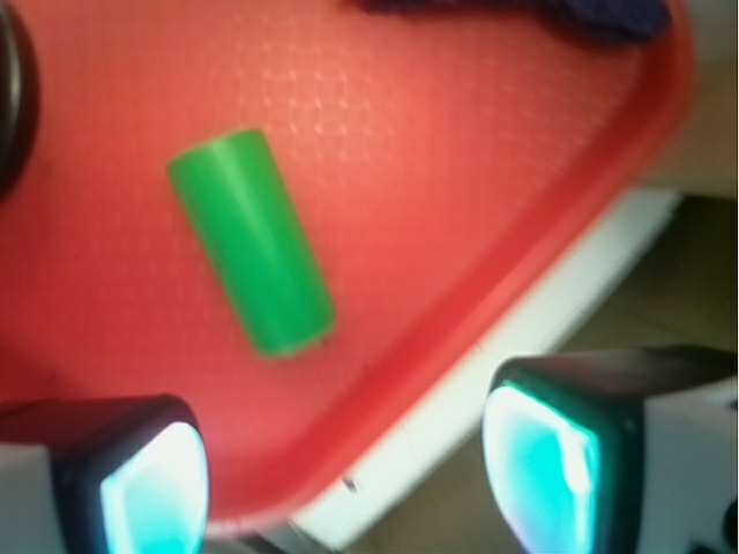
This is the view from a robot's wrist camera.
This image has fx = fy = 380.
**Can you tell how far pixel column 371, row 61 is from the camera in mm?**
131 mm.

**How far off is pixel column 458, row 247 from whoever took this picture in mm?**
146 mm.

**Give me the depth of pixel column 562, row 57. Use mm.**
138 mm.

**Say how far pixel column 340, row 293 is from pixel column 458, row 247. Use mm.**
49 mm.

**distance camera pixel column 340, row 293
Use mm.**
144 mm.

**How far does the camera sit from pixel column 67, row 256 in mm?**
128 mm.

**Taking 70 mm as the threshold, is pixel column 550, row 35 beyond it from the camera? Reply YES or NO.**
YES.

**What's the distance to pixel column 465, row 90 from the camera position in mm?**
138 mm.

